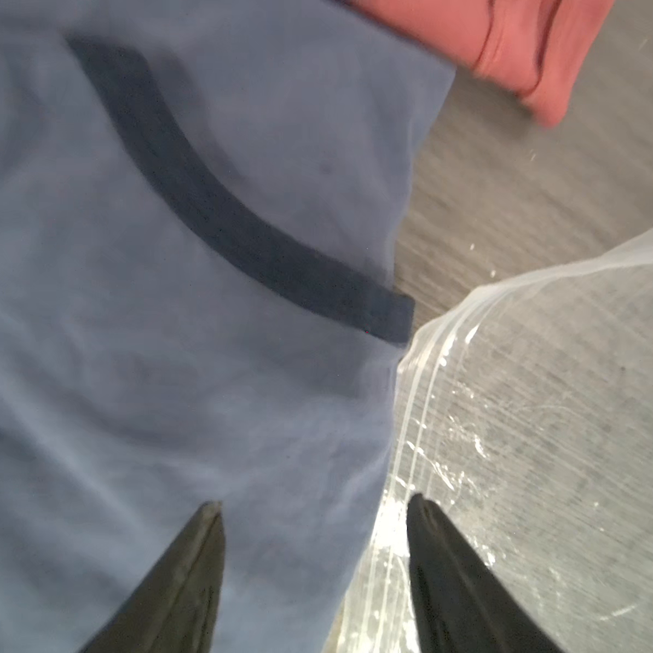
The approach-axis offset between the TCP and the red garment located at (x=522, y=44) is 103 millimetres.
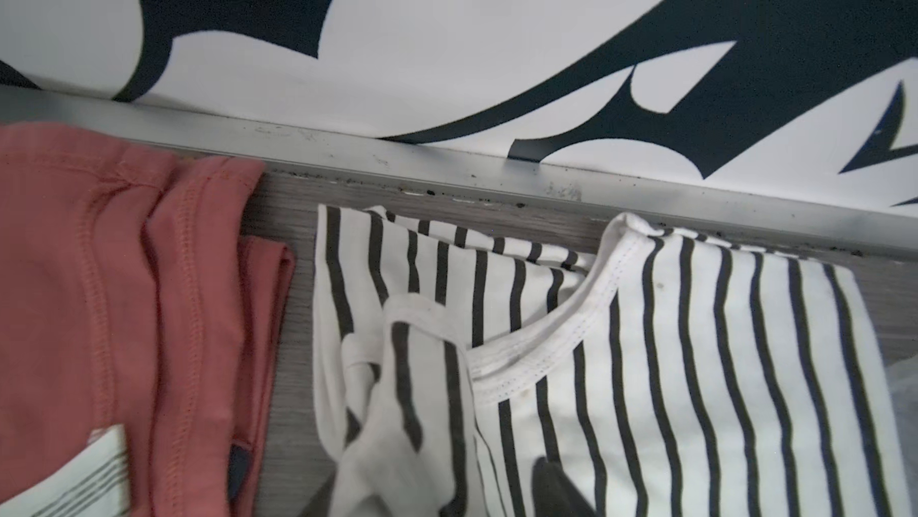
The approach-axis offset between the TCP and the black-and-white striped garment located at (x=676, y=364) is 65 millimetres.
